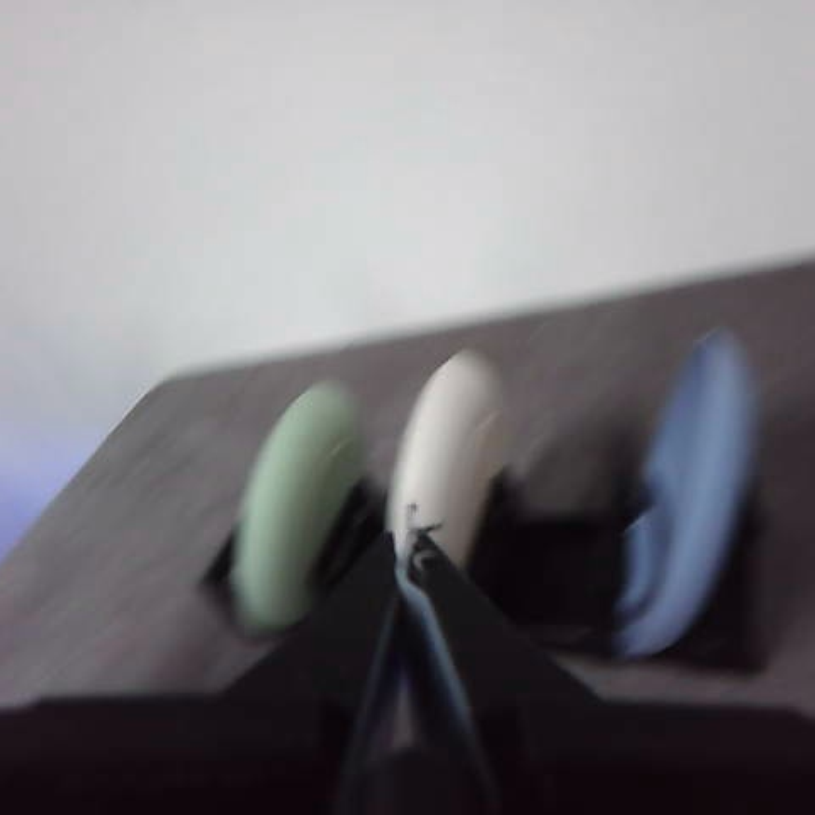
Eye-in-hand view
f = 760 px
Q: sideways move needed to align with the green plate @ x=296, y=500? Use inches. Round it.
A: left 3
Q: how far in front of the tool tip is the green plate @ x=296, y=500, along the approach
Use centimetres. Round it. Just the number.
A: 36
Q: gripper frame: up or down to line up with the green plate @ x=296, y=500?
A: down
